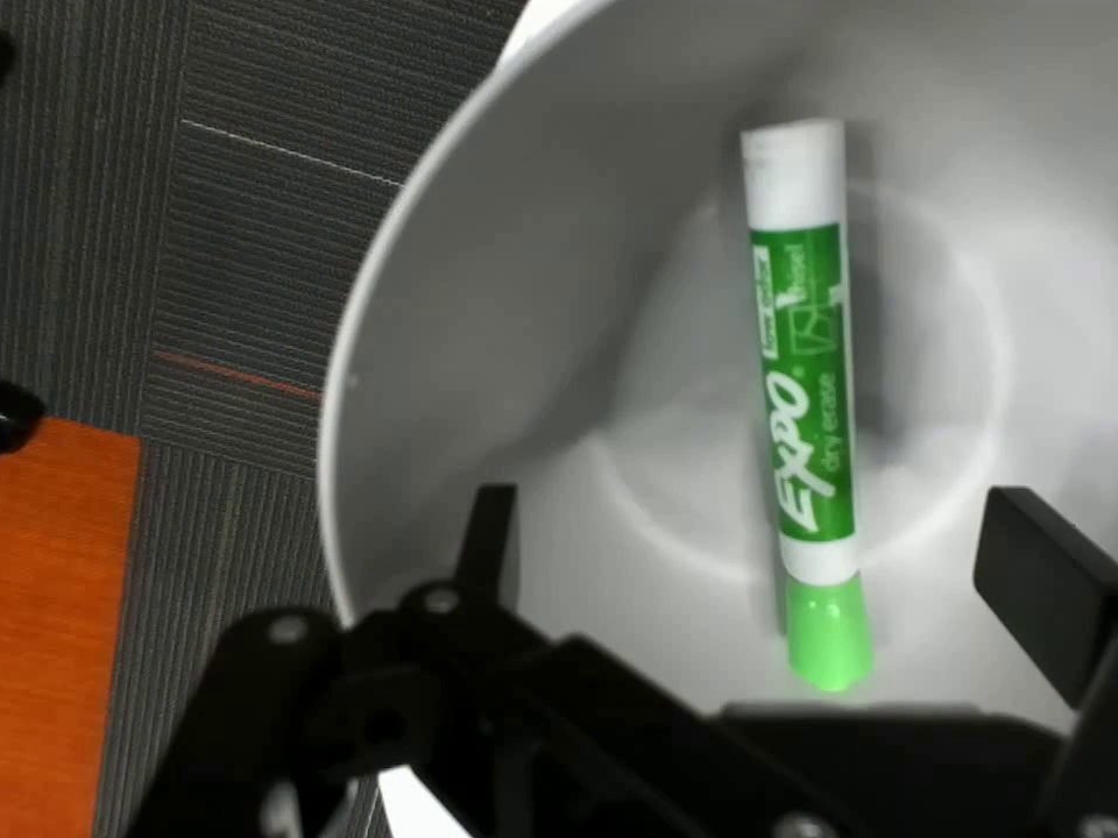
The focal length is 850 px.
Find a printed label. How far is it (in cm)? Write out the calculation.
Location: (801, 367)
Endpoints: (795, 230), (822, 540)
Size in the image = sqrt((822 - 795)^2 + (540 - 230)^2) = 311 px
Physical size: about 6.3 cm
Depth = focal length * physical size / size in the image = 850 * 6.3 / 311 = 17.2 cm
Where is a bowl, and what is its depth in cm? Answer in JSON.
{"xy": [475, 350], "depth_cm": 15.5}
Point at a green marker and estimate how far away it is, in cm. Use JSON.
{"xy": [818, 431], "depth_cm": 16.6}
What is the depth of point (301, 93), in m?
0.84
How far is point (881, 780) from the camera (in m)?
0.09
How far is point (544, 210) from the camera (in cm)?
14.3
